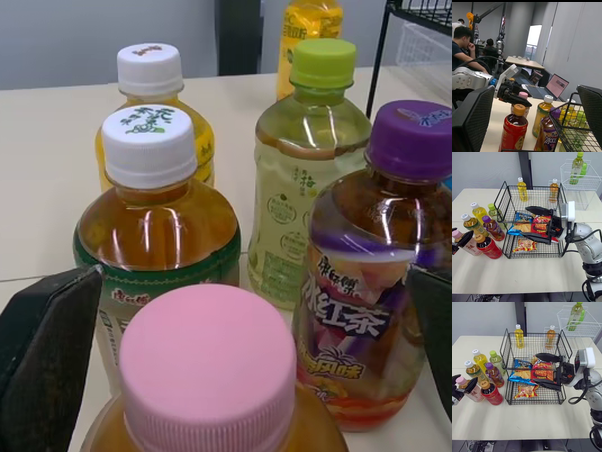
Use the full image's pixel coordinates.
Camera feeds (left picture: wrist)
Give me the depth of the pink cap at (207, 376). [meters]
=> 0.072m
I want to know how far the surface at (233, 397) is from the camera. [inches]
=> 2.7in
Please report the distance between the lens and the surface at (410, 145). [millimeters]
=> 147mm
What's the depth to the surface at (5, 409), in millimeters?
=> 57mm
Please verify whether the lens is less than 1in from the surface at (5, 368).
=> no
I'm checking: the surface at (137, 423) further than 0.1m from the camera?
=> no
